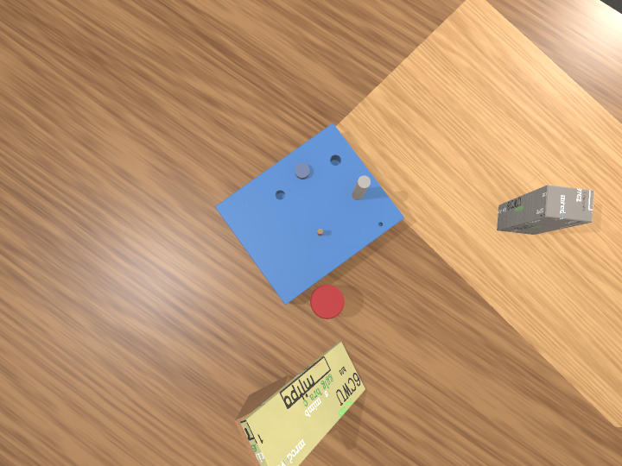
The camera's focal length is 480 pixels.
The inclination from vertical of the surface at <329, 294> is 90°.
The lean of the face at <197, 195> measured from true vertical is 90°.
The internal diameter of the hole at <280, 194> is 0.01 m.
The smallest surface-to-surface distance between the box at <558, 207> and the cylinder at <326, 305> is 0.19 m.
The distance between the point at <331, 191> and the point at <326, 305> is 0.12 m.
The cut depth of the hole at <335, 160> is 0.02 m.
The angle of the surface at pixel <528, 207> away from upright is 0°.
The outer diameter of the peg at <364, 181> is 0.01 m.
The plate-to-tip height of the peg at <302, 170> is 0.01 m.
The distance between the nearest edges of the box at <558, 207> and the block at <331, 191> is 0.11 m.
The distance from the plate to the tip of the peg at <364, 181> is 0.06 m.
